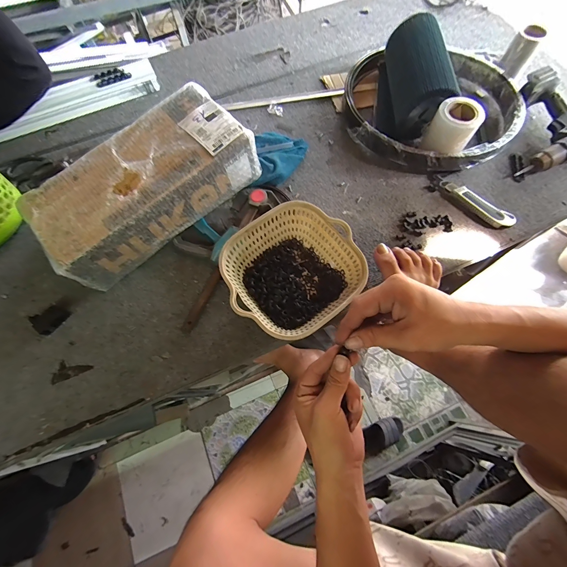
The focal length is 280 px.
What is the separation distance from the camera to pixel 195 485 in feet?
4.457

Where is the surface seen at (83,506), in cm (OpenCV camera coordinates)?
(-98.2, 109.7, 136.9)

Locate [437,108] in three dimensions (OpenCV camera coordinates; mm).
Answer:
(303, -345, 549)

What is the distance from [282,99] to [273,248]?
1.423 ft

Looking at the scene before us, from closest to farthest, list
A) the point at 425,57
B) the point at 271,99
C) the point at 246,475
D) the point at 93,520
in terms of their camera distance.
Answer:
1. the point at 246,475
2. the point at 425,57
3. the point at 271,99
4. the point at 93,520

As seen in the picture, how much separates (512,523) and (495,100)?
0.877 metres

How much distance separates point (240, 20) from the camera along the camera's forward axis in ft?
5.035

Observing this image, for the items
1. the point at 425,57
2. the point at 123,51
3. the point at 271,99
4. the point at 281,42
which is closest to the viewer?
the point at 425,57

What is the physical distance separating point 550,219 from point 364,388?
1.169 meters

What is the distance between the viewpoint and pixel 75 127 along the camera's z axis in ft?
2.290

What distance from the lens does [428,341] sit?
27.7 centimetres

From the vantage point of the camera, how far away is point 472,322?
273 mm

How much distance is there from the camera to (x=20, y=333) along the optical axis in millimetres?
501

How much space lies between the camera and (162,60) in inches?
31.52

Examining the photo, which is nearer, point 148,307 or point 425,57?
point 148,307

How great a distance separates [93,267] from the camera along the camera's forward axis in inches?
17.80

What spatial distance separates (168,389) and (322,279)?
1.052 ft

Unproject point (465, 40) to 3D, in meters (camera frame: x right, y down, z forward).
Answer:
(0.517, -0.692, 0.794)

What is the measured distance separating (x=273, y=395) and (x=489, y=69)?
1.495 metres

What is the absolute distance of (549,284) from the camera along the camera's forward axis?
1.740 m

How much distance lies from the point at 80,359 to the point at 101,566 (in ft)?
4.962

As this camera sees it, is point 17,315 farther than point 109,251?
Yes

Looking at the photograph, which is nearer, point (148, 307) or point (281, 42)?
point (148, 307)
